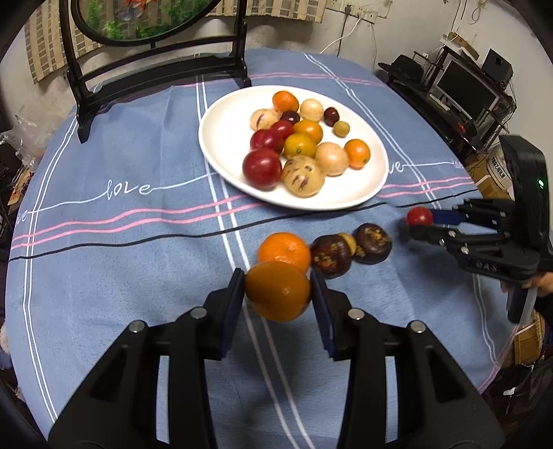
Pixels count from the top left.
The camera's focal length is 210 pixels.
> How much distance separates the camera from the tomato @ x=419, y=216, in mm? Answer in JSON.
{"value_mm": 184}
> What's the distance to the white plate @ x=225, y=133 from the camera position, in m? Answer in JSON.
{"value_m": 0.259}
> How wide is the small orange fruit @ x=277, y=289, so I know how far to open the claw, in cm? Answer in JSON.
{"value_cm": 3.5}
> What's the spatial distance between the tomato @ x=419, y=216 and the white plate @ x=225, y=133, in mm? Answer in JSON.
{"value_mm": 253}
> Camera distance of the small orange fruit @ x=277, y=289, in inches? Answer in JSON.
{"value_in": 4.0}
